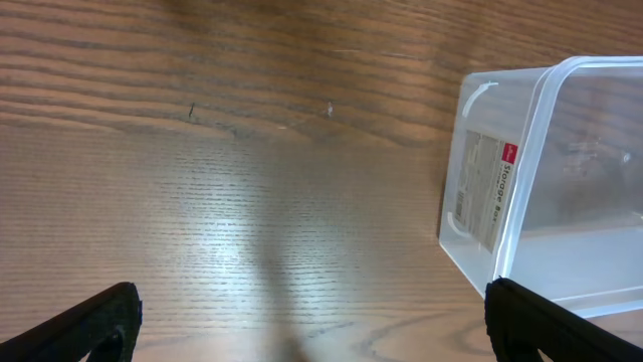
1. Relative to the TCP, is the container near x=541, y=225 off to the right? Yes or no?
Yes.
2. What is the forward (approach-axis) distance from the jaw tips to the container? No need to be exact.
22 cm.
